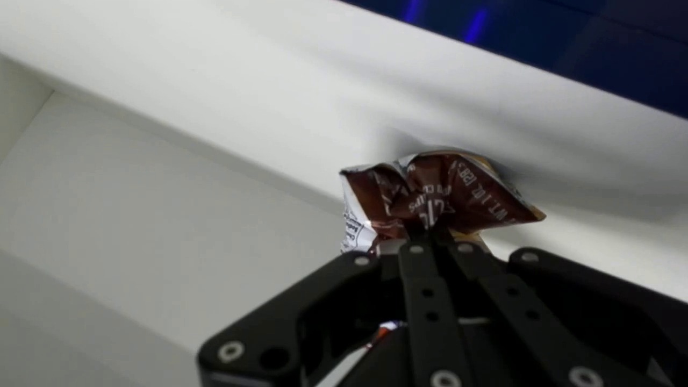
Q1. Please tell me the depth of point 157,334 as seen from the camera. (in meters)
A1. About 0.406 m from the camera.

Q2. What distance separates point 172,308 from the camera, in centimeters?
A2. It's 41.3 cm away.

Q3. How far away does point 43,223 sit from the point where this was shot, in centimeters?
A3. Estimated at 43.9 cm.

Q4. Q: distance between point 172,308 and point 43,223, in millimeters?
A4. Around 179 mm, point to point.

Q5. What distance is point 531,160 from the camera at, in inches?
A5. Looks like 6.1 in.

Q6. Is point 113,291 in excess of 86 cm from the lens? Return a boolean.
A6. False

